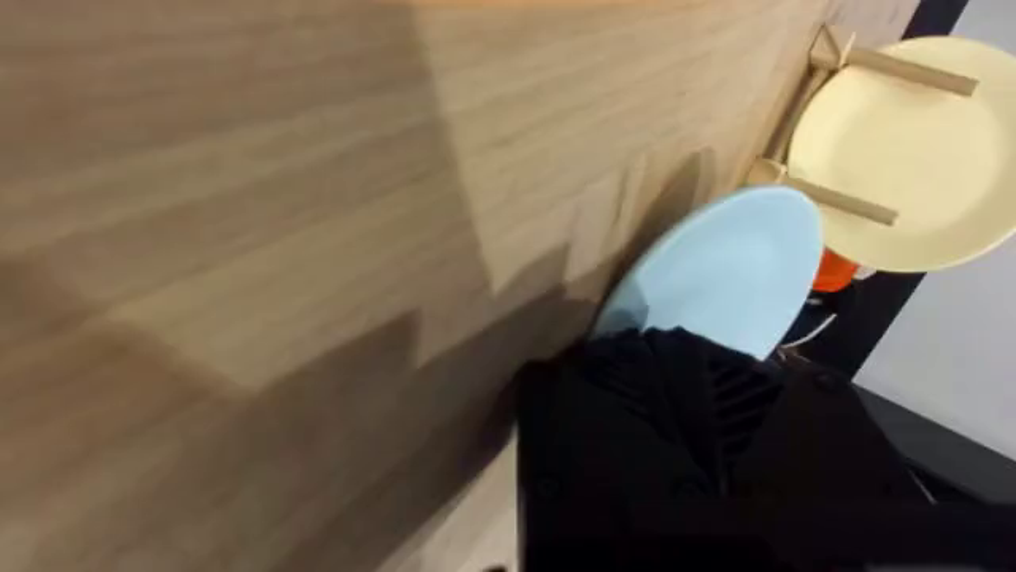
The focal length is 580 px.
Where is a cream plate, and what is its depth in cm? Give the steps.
Position in the image: (919, 151)
Edge pixels: (901, 43), (901, 270)
Apparent span = 270 - 43 = 227 px
True span: about 11.1 cm
Distance from the camera = focal length * true span / apparent span = 580 * 11.1 / 227 = 28.4 cm
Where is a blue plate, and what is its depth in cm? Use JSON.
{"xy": [718, 272], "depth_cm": 20.3}
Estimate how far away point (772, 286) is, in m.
0.215
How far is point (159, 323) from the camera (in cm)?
5.6
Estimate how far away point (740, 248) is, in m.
0.200
